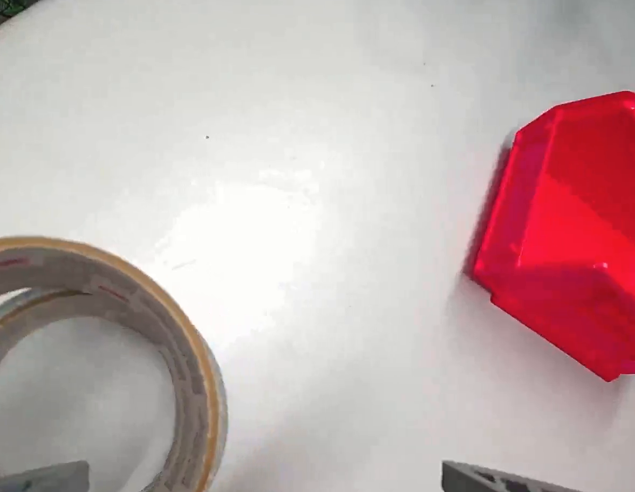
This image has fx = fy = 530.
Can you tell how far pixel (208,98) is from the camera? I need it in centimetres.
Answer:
24.9cm
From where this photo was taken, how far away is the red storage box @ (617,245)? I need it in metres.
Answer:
0.342m
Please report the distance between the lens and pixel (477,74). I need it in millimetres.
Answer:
329mm
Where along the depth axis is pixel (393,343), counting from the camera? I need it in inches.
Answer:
10.1in
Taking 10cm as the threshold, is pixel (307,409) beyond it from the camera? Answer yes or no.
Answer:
Yes
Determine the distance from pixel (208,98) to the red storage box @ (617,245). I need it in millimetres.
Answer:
271mm
